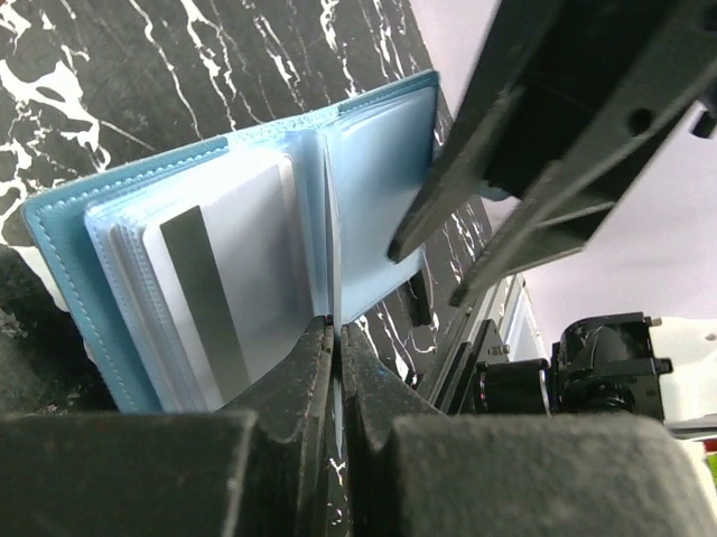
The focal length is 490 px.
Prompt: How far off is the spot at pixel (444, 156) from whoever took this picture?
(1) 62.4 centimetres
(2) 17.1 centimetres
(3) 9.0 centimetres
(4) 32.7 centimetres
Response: (2)

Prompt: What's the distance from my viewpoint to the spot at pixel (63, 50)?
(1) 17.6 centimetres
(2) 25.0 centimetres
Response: (1)

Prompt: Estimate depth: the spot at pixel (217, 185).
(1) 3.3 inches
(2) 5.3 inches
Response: (2)

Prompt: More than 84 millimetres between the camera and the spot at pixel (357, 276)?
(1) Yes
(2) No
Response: (1)

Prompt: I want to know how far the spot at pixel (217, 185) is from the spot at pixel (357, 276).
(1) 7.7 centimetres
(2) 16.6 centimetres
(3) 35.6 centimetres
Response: (1)

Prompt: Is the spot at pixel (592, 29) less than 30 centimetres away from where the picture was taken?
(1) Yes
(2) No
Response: (1)

